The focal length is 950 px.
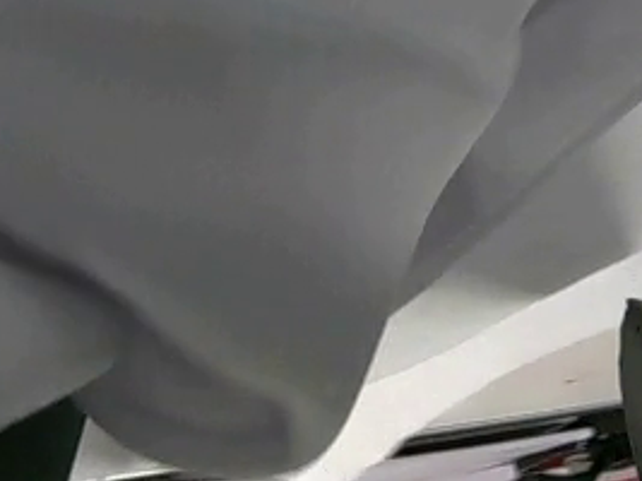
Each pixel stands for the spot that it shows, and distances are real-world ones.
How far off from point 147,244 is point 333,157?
2.3 centimetres

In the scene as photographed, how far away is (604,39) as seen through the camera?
11.1cm

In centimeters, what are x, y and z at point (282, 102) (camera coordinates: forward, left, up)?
(10.2, 0.4, 1.5)

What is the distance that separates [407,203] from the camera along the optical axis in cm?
12.1

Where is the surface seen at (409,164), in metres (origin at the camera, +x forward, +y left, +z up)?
(0.115, -0.011, 0.009)

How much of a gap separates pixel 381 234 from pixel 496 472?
0.376 meters

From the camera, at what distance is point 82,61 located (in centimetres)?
9.3

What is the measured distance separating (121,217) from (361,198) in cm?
2.9

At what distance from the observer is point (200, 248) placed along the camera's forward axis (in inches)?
4.45

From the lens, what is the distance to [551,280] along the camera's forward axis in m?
0.185

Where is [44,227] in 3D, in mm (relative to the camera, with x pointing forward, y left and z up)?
(102, 29, 1)

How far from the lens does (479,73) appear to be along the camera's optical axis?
107 mm

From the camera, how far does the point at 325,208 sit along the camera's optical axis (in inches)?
4.57

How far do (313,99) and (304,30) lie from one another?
0.011 meters

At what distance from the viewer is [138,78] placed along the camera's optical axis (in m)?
0.096

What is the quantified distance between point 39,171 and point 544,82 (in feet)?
0.203

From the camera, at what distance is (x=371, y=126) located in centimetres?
10.9
